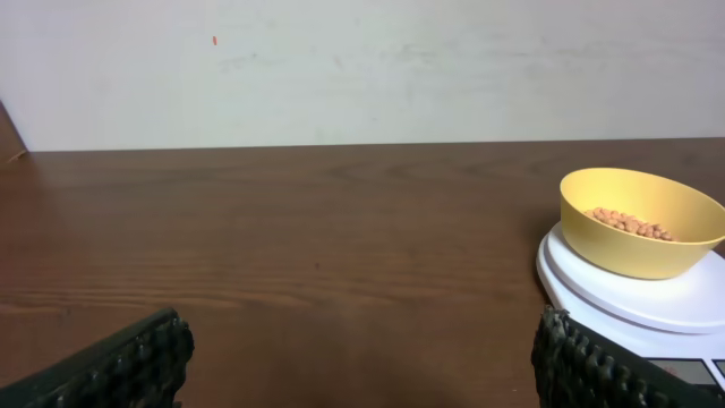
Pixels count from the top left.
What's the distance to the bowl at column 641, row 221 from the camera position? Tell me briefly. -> Depth: 33.2 centimetres.
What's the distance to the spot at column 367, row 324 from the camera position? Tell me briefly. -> Depth: 30.2 centimetres.
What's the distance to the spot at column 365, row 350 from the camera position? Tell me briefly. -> Depth: 28.1 centimetres.
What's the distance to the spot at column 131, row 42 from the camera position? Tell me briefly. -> Depth: 53.1 centimetres.
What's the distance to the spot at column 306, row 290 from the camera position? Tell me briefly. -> Depth: 33.5 centimetres.
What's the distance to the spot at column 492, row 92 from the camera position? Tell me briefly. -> Depth: 57.4 centimetres.
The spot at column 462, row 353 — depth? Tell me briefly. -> Roughly 27.8 centimetres from the viewpoint.
